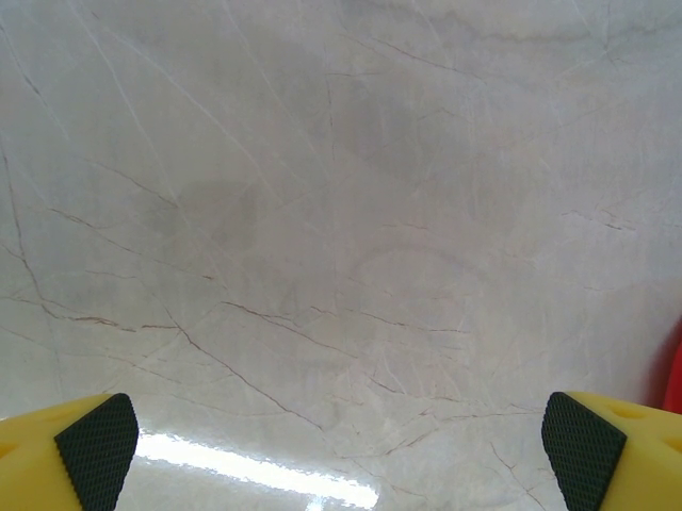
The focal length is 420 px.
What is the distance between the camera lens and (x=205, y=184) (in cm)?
12.5

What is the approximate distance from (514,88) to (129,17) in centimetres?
12.9

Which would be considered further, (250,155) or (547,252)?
(547,252)

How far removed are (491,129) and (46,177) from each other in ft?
0.470

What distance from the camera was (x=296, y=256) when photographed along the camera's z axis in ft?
0.442

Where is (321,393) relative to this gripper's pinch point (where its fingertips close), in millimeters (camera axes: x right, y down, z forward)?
(-5, 11, 49)

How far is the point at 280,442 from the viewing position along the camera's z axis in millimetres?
139

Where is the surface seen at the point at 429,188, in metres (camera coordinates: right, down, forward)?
(0.033, -0.024, 0.146)

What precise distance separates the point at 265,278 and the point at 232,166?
0.036 m

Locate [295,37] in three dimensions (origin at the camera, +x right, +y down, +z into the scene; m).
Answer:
(-0.012, -0.068, 0.129)

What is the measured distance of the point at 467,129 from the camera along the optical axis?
149 millimetres

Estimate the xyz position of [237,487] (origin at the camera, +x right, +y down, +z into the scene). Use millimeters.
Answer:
(-32, 75, 135)

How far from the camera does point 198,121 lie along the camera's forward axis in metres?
0.123

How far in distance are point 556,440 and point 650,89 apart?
0.525 ft

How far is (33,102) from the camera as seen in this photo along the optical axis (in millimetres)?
110

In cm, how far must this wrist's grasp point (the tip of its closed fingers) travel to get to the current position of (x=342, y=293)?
5.3

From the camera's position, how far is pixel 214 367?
13.0 centimetres

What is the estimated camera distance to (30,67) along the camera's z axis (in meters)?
0.109

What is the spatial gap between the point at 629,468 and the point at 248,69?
0.430 feet

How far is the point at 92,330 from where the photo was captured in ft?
0.391

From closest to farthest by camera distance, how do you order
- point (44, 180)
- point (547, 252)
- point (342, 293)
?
point (44, 180), point (342, 293), point (547, 252)

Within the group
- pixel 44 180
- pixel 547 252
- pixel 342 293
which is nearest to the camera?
pixel 44 180

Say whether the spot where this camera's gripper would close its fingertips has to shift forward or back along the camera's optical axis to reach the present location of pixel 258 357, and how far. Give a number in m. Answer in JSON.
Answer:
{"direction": "forward", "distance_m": 0.041}

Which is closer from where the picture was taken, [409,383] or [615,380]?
[409,383]

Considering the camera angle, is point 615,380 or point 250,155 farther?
point 615,380

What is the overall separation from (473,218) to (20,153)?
5.58 inches

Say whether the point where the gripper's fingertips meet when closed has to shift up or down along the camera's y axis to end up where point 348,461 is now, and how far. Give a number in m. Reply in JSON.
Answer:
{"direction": "down", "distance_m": 0.037}
